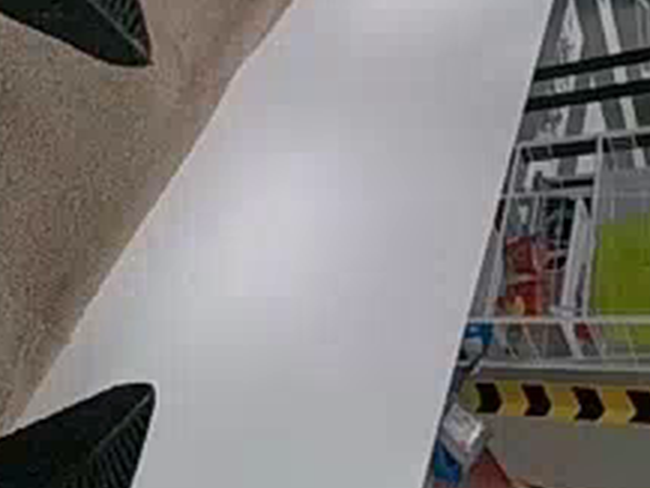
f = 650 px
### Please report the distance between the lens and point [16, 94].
~26.3 cm

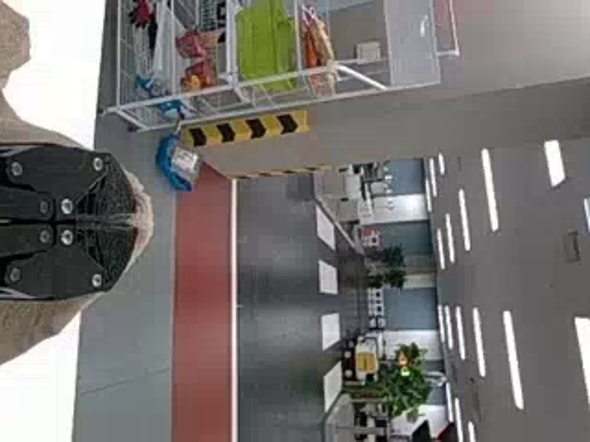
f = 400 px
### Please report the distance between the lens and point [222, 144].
~250.7 cm

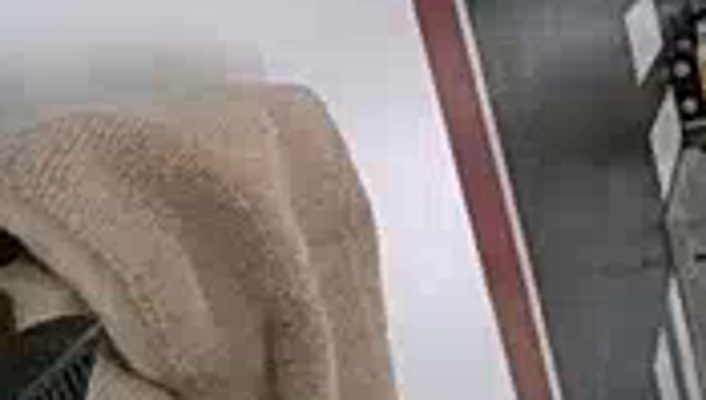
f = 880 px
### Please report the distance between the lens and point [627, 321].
~473.7 cm

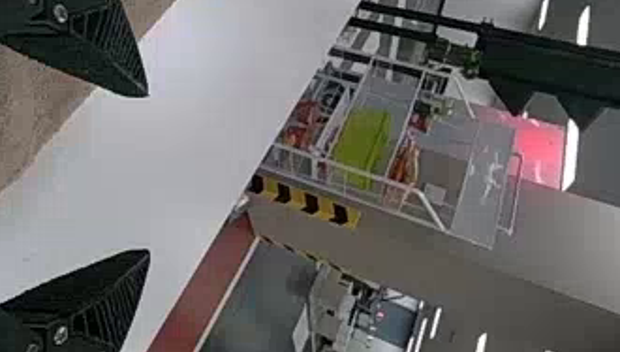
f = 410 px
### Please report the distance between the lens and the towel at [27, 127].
~24.5 cm

